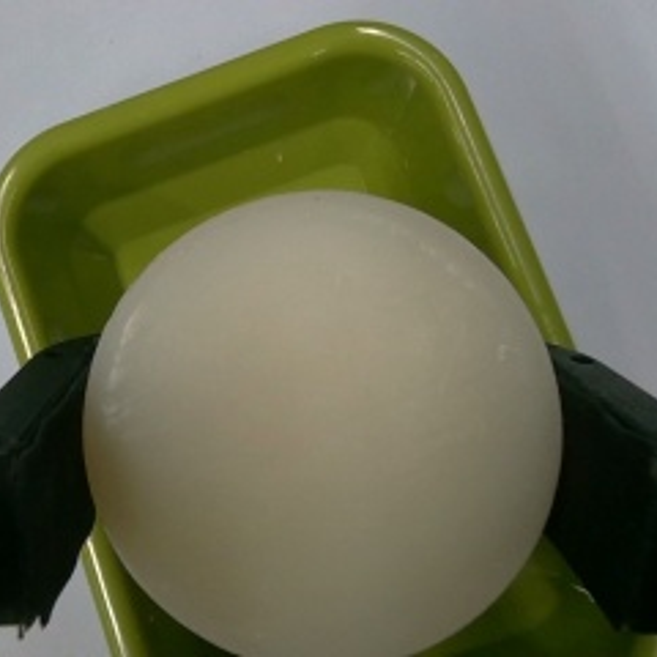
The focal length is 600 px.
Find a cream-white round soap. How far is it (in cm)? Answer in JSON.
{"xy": [324, 403], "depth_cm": 7.2}
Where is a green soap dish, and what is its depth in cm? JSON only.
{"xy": [340, 110], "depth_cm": 12.3}
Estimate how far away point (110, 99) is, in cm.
14.8
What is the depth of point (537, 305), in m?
0.103
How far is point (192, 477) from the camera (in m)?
0.074
